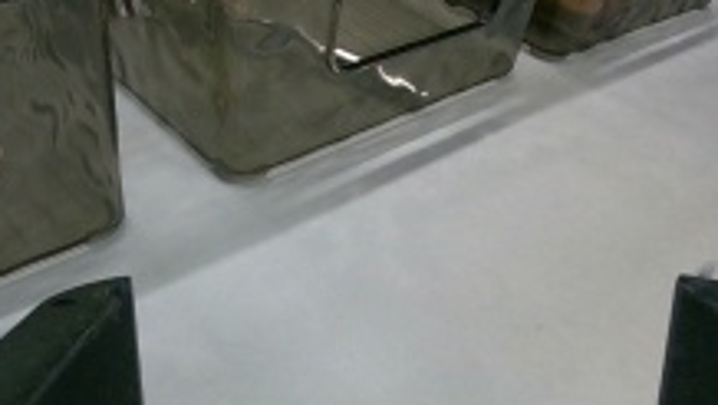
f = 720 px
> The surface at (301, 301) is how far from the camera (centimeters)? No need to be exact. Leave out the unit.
20
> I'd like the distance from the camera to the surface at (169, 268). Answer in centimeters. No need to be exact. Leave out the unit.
20
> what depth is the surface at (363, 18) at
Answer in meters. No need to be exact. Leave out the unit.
0.33
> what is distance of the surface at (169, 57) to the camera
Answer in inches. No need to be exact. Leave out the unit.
9
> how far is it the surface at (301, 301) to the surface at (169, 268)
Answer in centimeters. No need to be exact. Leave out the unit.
4
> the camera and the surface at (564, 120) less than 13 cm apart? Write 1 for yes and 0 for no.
0
